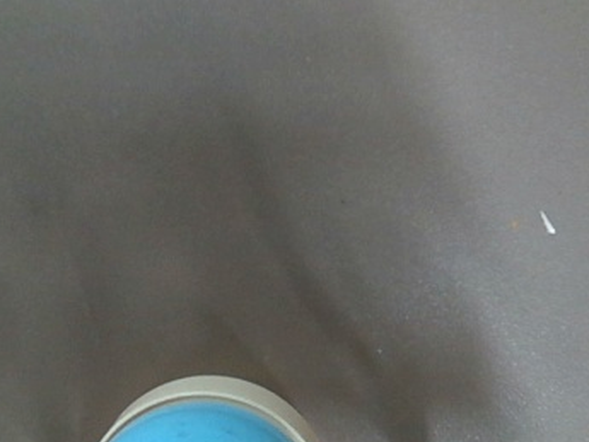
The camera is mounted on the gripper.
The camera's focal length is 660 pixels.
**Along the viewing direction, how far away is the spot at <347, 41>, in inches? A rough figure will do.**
Roughly 7 inches from the viewpoint.

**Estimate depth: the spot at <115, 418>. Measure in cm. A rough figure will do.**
Around 17 centimetres.

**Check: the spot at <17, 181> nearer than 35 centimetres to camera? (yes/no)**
Yes.

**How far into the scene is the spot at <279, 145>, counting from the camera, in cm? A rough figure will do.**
The spot at <279, 145> sits about 17 centimetres away.

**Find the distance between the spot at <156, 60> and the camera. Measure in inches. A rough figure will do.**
Depth: 7 inches.

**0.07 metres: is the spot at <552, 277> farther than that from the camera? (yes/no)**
Yes.

